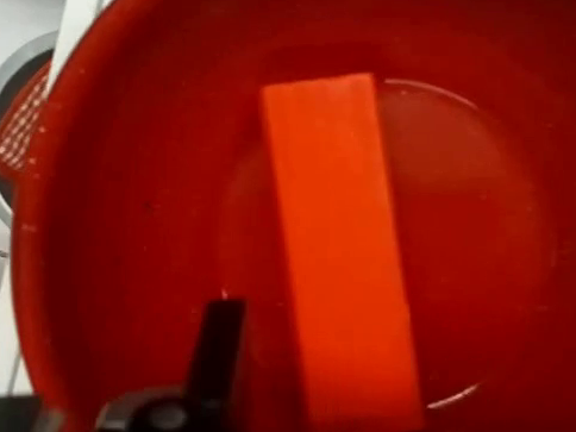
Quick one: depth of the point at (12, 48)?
64.0 cm
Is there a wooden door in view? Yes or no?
no
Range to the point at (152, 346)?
22.3 cm
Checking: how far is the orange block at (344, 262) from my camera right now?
21.5 cm
